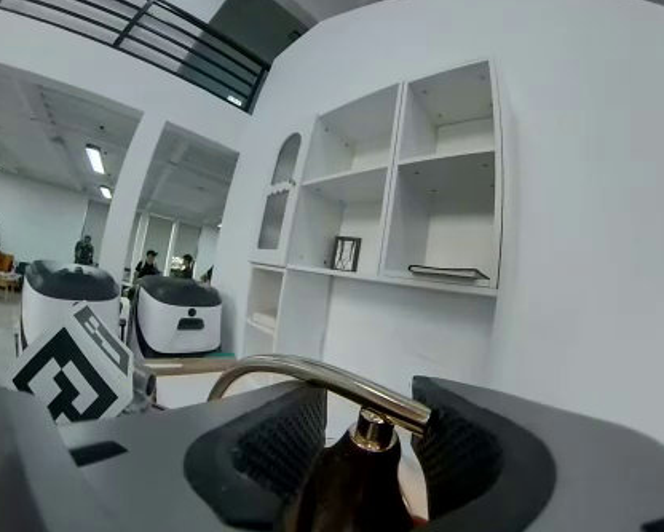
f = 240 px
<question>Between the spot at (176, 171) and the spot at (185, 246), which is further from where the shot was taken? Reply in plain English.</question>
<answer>Given the spot at (185, 246) and the spot at (176, 171), the farther one from the lens is the spot at (185, 246).</answer>
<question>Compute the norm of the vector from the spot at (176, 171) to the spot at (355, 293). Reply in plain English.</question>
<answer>As the crow flies, the spot at (176, 171) to the spot at (355, 293) is 3.53 m.</answer>
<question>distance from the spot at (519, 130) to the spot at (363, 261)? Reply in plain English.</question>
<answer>The distance separating the spot at (519, 130) and the spot at (363, 261) is roughly 0.73 m.</answer>
